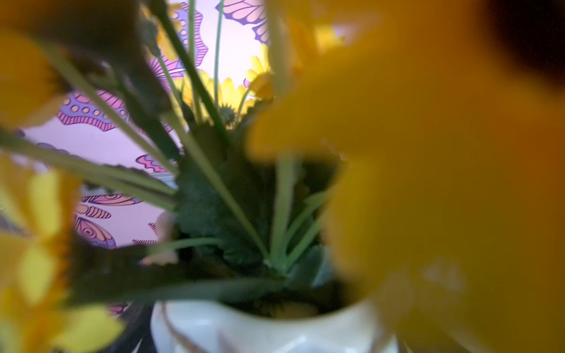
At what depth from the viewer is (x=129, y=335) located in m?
0.06

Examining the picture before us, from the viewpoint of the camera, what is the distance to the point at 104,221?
0.49m

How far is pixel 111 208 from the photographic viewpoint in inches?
19.15

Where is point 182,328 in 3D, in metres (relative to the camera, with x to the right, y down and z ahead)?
(-0.027, 0.044, 0.060)

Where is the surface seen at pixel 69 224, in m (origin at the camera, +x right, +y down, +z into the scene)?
(-0.067, 0.016, 0.065)

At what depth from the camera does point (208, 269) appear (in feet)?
0.24

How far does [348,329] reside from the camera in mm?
62

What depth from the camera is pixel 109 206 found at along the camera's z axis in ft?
1.59

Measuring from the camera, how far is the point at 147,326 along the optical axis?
6.3 centimetres

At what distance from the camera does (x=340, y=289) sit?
0.226 feet

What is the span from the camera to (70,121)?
41.9 cm

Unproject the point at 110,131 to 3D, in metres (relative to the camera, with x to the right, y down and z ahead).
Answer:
(-0.353, -0.084, 0.427)
